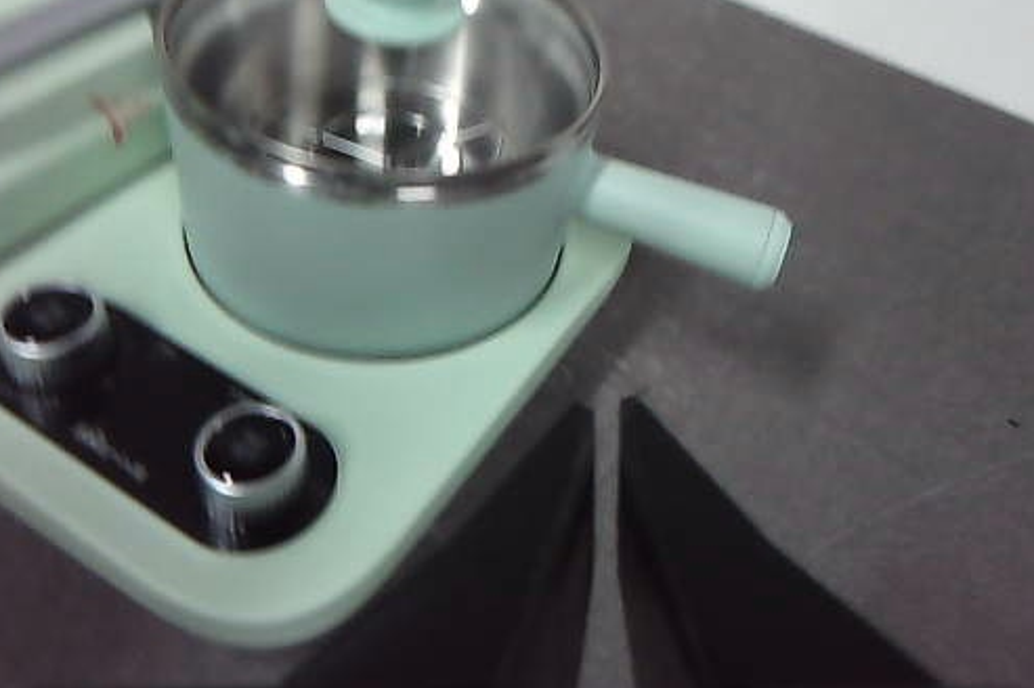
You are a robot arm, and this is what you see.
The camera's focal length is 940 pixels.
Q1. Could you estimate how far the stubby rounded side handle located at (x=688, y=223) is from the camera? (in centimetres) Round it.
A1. 35 centimetres

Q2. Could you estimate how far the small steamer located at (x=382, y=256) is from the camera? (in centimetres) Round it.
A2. 31 centimetres

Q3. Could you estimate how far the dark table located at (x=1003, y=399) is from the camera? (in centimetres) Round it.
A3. 48 centimetres

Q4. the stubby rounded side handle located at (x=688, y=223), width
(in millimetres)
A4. 29 millimetres

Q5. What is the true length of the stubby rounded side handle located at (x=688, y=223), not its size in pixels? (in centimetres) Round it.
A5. 8 centimetres

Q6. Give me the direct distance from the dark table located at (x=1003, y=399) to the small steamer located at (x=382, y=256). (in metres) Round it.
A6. 0.33 metres

